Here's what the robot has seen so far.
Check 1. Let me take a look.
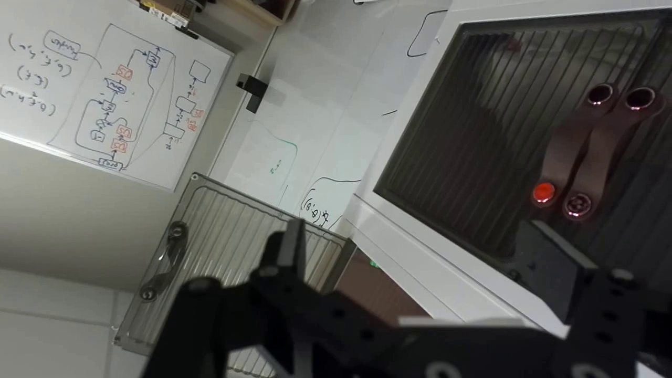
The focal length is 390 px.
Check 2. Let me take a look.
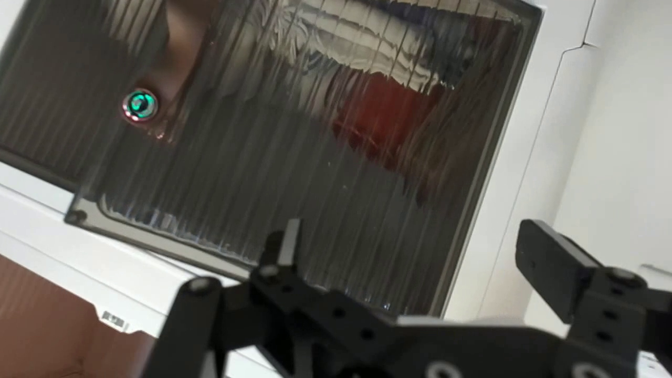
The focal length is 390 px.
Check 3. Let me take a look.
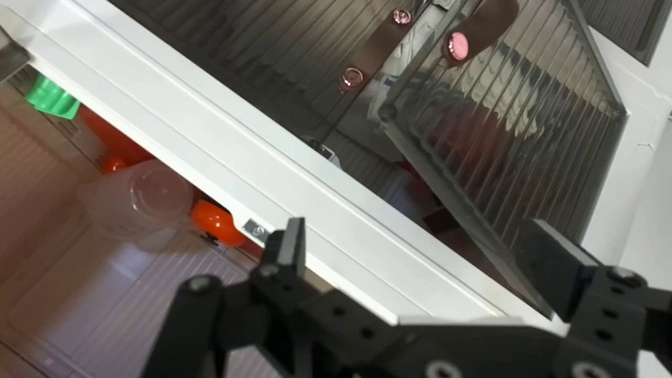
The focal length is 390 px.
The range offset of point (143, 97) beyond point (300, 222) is 4.0 in.
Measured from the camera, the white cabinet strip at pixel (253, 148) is 10.0 in away.
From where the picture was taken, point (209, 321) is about 3.7 in away.
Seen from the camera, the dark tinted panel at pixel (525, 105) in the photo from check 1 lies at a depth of 12.4 in.
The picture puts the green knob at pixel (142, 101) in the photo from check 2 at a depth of 11.0 in.
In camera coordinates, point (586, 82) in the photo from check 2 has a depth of 9.3 in.
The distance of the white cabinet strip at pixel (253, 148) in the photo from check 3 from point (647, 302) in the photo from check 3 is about 8.4 in.
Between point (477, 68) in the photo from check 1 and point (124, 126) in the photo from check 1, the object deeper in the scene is point (124, 126) in the photo from check 1.
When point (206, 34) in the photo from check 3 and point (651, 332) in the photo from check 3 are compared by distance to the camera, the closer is point (651, 332) in the photo from check 3.
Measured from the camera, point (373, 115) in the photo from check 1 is 45.3 in away.
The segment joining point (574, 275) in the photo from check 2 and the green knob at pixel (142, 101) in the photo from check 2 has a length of 11.1 in.
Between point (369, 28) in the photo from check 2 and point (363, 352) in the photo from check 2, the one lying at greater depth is point (369, 28) in the photo from check 2.
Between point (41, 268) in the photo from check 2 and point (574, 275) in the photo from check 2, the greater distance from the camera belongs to point (41, 268) in the photo from check 2.
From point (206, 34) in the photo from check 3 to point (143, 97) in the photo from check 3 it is 2.8 in.
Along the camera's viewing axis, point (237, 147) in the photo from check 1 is 90.4 in out.
